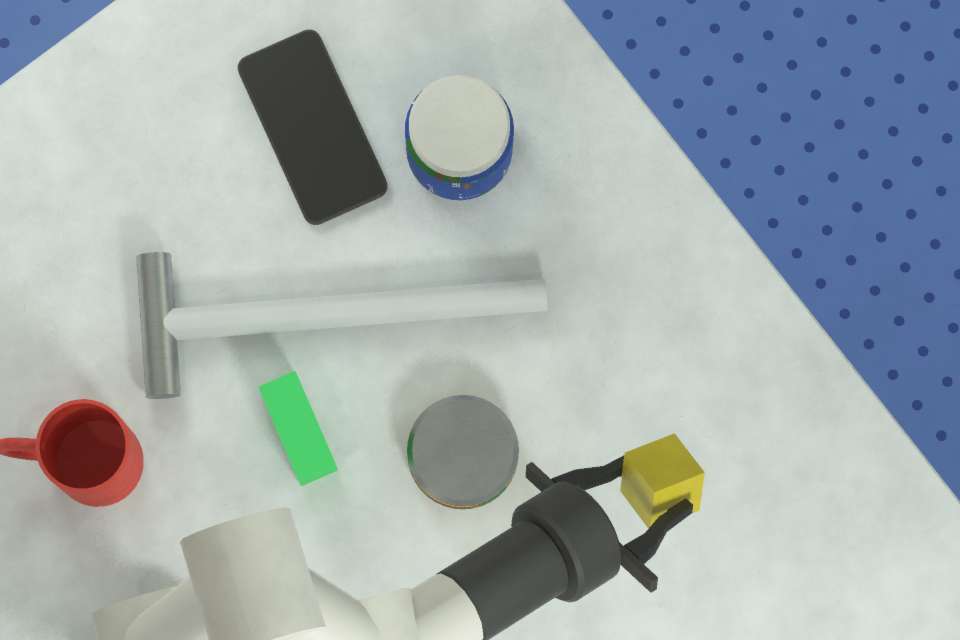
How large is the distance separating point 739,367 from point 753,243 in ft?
0.321

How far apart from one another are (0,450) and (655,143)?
559 millimetres

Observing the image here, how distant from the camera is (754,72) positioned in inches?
136.08

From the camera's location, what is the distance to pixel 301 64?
2616mm

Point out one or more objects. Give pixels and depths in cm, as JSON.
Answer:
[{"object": "cube", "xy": [660, 478], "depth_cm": 231.0}, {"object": "mug", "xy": [84, 452], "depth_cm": 257.4}]

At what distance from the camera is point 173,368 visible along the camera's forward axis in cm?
256.6

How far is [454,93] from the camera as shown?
2.523 m

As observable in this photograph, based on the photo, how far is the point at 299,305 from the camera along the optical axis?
2572 mm

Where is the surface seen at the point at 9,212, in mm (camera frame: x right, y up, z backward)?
(-365, 83, -2605)

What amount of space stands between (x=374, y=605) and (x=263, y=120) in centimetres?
55.3

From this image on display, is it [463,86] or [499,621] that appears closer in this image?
[499,621]

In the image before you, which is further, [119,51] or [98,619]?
[119,51]

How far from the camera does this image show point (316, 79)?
8.576ft

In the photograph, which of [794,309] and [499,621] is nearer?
[499,621]

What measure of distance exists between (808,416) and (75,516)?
56.8 centimetres

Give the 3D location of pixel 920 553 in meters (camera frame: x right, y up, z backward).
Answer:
(0.337, -0.179, -2.571)

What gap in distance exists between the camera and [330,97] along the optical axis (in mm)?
2612

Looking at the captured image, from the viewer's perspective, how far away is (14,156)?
261.2cm
